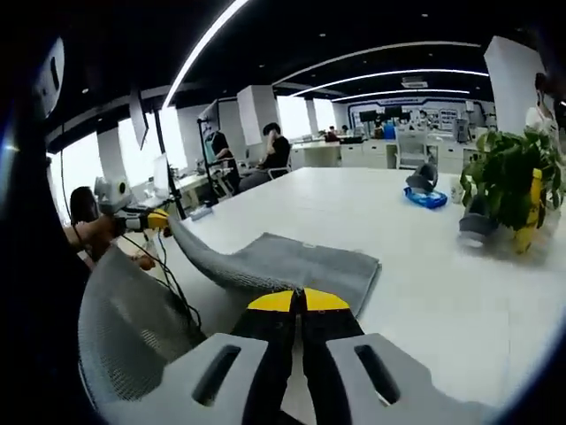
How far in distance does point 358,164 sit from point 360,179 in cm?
205.8

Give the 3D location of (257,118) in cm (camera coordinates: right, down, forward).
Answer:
(-86.6, -218.9, 421.5)

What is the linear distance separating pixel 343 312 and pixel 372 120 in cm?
642.0

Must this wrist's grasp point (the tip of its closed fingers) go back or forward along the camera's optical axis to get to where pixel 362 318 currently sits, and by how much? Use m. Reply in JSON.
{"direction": "forward", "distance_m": 0.117}

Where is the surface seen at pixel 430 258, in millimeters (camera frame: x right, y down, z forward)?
(302, 113, 316)

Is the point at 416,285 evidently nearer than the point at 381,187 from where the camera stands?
Yes

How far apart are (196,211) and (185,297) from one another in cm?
57.2

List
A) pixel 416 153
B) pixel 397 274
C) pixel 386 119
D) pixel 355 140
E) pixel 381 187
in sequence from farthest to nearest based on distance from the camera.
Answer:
pixel 386 119
pixel 355 140
pixel 416 153
pixel 381 187
pixel 397 274

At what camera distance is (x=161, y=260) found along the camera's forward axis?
1.628ft

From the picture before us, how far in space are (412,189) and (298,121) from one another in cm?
598.6

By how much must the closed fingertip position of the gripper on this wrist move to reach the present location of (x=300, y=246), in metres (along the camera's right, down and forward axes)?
(0.008, 0.044, 0.329)

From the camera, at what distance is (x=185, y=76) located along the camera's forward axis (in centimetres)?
228.0

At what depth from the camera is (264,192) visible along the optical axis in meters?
1.017

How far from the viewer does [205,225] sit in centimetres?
72.5

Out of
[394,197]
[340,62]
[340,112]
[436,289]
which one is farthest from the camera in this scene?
[340,112]

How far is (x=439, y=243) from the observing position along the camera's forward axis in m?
0.345

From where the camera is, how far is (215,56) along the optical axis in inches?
93.81

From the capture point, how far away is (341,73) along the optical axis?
14.033ft

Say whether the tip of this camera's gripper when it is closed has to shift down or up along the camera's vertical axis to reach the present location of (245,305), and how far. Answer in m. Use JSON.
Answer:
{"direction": "down", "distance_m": 0.134}

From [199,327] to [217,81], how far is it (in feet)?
15.940

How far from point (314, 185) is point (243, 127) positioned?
4.391 m

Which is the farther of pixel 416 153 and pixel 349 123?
pixel 349 123

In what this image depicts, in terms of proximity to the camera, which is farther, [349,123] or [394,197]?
[349,123]

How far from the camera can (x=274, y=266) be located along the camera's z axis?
403 mm

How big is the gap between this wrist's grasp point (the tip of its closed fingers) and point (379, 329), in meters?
0.197

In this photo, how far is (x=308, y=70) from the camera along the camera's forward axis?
3958 mm

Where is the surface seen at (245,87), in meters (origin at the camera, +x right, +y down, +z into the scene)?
(-1.358, -3.423, 4.450)
